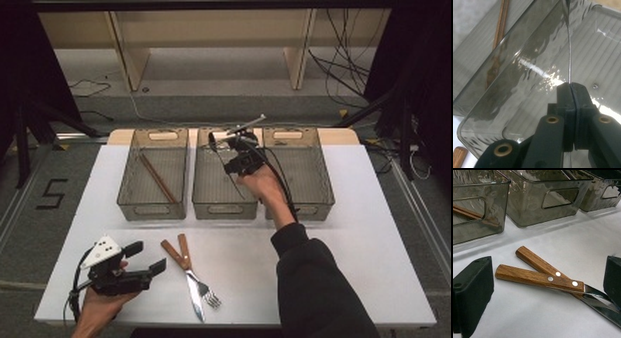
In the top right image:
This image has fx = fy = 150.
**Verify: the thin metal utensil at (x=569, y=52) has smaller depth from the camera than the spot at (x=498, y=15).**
Yep.

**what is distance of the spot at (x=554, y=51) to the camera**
Estimated at 22.5 centimeters.

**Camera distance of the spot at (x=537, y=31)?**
Close to 17.8 centimeters.

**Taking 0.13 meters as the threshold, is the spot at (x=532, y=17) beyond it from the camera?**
Yep.

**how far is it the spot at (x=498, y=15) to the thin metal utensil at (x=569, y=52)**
That's roughly 16.5 centimeters.

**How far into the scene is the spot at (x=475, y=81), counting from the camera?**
Around 17.0 centimeters.

